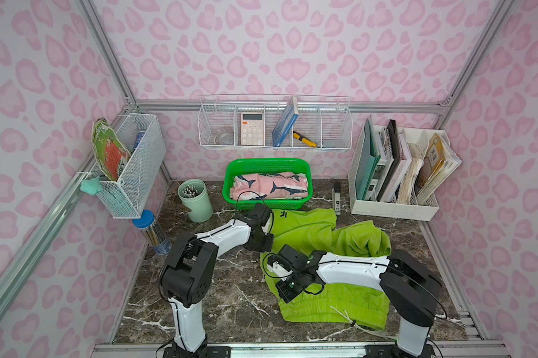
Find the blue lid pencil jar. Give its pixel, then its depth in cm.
(152, 233), 87.9 cm
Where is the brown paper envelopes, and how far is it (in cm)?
(442, 161), 92.4 cm
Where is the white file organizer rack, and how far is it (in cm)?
(394, 171), 90.6 cm
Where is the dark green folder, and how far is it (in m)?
(368, 161), 0.898 m
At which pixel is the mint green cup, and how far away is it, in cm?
(193, 194), 94.5 cm
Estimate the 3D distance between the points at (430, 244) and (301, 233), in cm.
52.2
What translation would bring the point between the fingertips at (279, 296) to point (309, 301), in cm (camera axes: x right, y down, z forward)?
9.8, 1.0, -1.7
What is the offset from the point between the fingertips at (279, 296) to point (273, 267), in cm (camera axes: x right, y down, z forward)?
-1.9, -11.0, -3.9
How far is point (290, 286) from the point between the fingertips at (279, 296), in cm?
12.6
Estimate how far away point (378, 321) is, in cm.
77.1
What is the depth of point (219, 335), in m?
0.80
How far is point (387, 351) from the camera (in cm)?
75.4
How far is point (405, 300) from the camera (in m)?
0.46
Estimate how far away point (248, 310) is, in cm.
84.7
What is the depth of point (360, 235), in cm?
97.0
